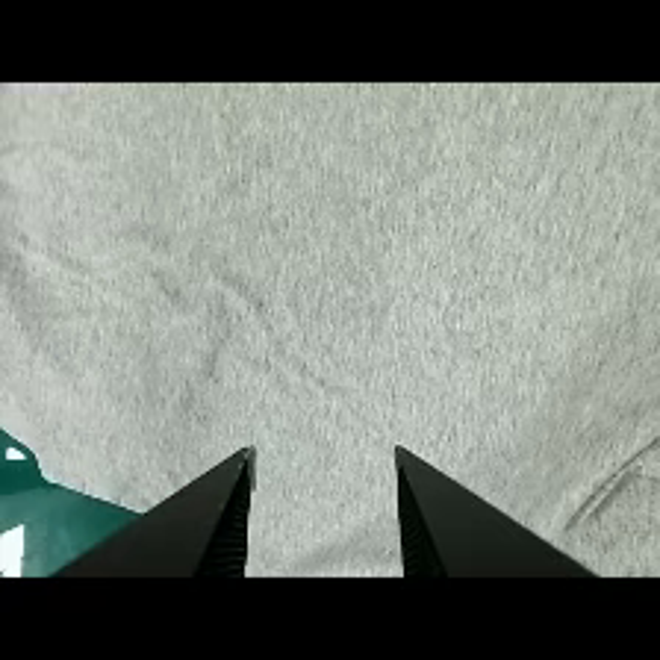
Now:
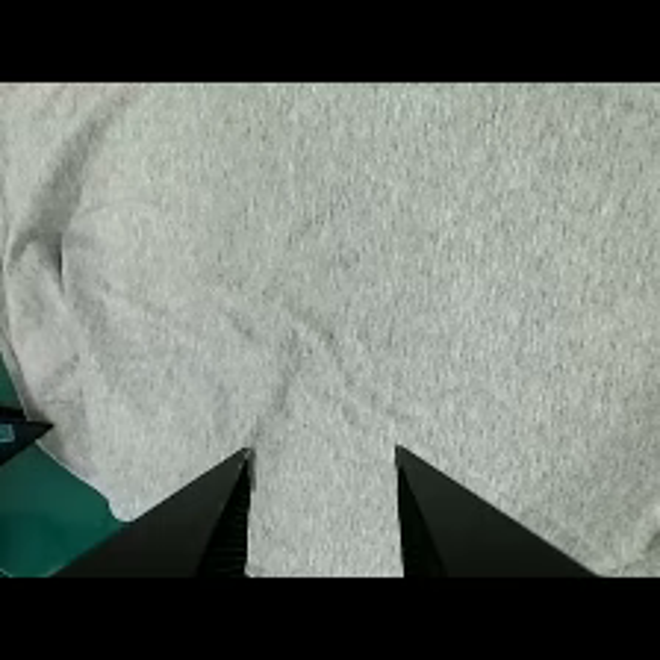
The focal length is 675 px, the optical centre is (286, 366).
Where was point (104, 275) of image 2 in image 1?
[20, 226]
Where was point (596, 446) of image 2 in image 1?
[522, 424]
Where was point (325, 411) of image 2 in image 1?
[255, 378]
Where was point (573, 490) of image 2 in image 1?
[498, 466]
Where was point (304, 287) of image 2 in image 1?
[233, 250]
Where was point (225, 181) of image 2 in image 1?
[145, 129]
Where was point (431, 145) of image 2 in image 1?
[364, 106]
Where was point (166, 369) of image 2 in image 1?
[92, 330]
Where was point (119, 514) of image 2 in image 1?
[51, 478]
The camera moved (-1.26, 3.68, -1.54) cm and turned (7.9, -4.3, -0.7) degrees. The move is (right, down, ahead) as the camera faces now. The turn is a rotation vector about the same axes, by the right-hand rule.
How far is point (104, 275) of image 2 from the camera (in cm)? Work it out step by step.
Match in image 1: (20, 226)
Lens distortion: small
Without the rotation = (20, 226) rotated by (-7.9, 4.3, 0.7) degrees = (82, 321)
Parallax in y = 321 − 275 = 46 px
Pixels from centre = 321 − 366 = -45 px
Depth = (focal length × move down − pixels from centre × move ahead) ÷ parallax = (675 × 3.68 − (-45) × (-1.54)) ÷ 46 = (2484 − 69.3) ÷ 46 = 2414.7 ÷ 46 = 52.5 cm
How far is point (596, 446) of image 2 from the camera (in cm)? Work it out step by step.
Match in image 1: (522, 424)
Lens distortion: small
Without the rotation = (522, 424) rotated by (-7.9, 4.3, 0.7) degrees = (585, 526)
Parallax in y = 526 − 446 = 80 px
Pixels from centre = 526 − 366 = 160 px
Depth = (focal length × move down − pixels from centre × move ahead) ÷ parallax = (675 × 3.68 − 160 × (-1.54)) ÷ 80 = (2484 − (-246.4)) ÷ 80 = 2730.4 ÷ 80 = 34.1 cm
